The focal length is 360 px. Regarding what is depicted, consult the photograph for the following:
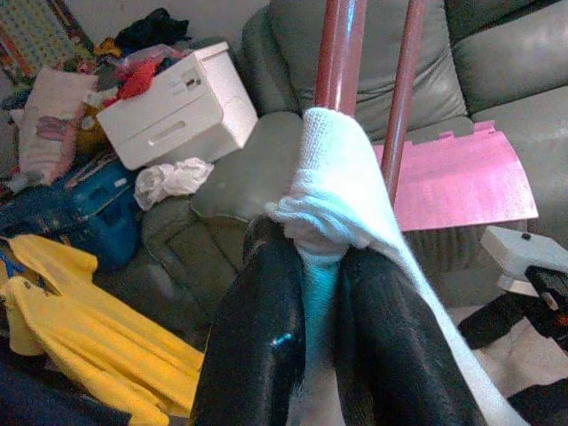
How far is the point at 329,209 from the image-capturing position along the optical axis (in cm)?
7.1

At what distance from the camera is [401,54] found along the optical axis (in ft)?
0.486

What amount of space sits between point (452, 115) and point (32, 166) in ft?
4.389

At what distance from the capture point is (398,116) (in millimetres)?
141

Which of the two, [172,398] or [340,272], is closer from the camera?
[340,272]

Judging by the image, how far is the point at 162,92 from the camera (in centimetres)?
100.1

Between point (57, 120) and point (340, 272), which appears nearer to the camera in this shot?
point (340, 272)

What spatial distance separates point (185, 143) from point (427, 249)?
714mm

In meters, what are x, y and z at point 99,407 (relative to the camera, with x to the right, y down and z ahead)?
(-0.290, 0.304, 0.553)

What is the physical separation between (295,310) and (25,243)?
32.76 inches

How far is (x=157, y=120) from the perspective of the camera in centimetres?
102.9

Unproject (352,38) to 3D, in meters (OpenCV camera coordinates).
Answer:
(0.016, -0.041, 0.085)

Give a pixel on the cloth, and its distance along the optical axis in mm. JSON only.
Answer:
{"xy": [333, 177], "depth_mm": 73}

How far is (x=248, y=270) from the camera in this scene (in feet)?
0.228

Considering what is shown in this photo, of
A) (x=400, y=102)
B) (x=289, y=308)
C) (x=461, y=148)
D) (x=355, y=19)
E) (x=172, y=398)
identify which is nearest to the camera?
(x=289, y=308)

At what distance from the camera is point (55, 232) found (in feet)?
3.337

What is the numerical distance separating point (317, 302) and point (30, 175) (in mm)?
822

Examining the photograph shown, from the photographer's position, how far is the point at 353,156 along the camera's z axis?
7.6 centimetres
